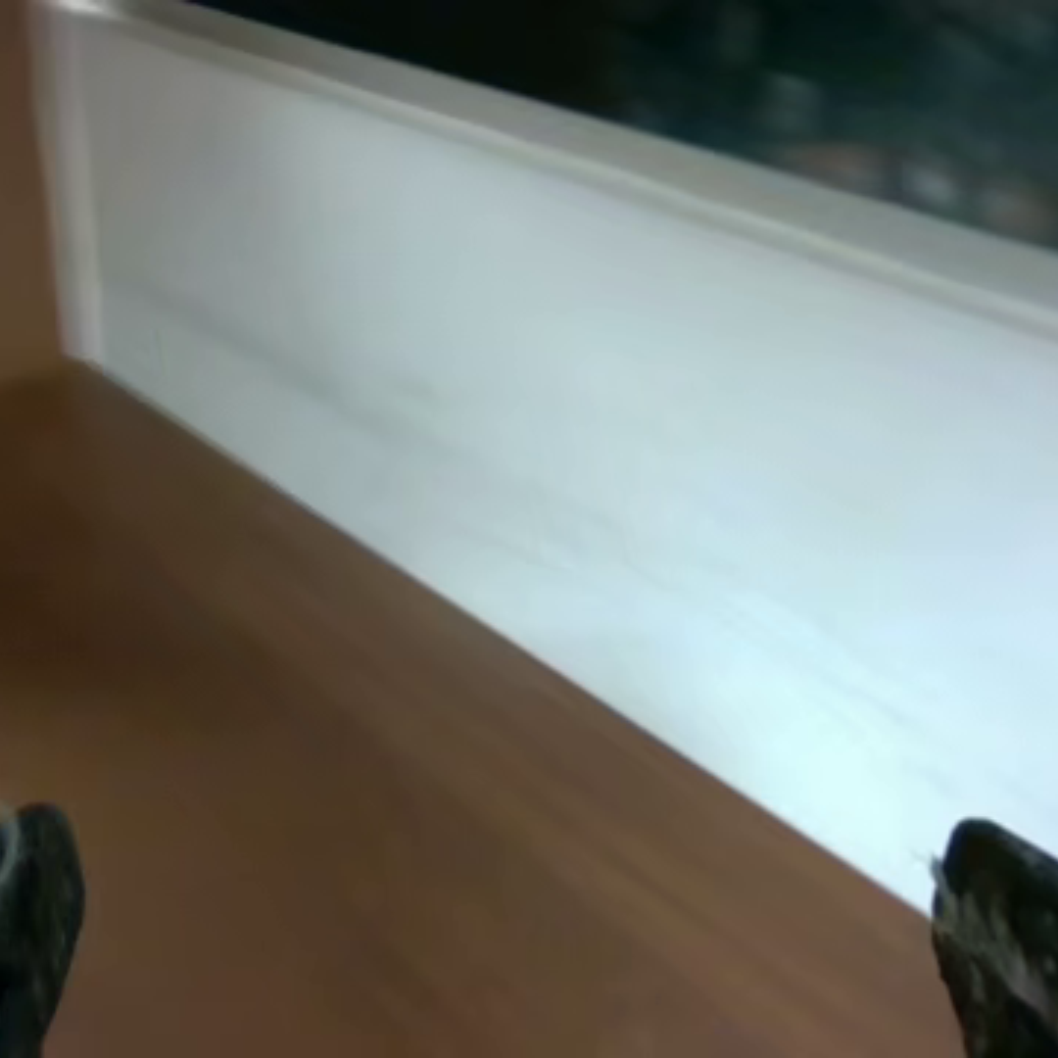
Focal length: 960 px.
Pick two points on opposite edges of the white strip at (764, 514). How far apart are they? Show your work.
Actual size ≈ 38.5 cm
Edges: (693, 756), (857, 201)
Apparent size = sqrt((857 - 693)^2 + (756 - 201)^2) = 579 px
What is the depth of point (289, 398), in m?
0.861
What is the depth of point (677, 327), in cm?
58.4
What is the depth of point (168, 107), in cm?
83.5
